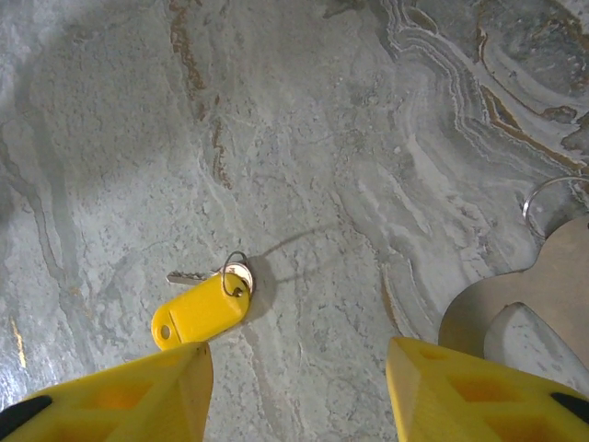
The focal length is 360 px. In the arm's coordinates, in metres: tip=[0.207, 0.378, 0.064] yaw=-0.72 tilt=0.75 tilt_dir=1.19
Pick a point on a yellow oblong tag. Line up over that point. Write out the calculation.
Yellow oblong tag: pixel (201, 311)
Spot straight below the gripper: (335, 343)
Error right in the image ≈ -0.055 m
Error up in the image ≈ 0.013 m
Image right, in the arm's axes = (cos(yaw), sin(yaw)) = (cos(-0.72), sin(-0.72)) = (0.752, -0.659)
Image up, in the arm's axes = (-sin(yaw), cos(yaw)) = (0.659, 0.752)
Move = error right × image right + error up × image up = -0.055 × (0.752, -0.659) + 0.013 × (0.659, 0.752) = (-0.033, 0.046) m
New position = tip + move = (0.207, 0.378) + (-0.033, 0.046) = (0.174, 0.424) m
Length of the move = √((-0.033)² + 0.046²) = 0.057 m
Lined up before the move (within 0.02 m)? 0.057 ≥ 0.02, so no
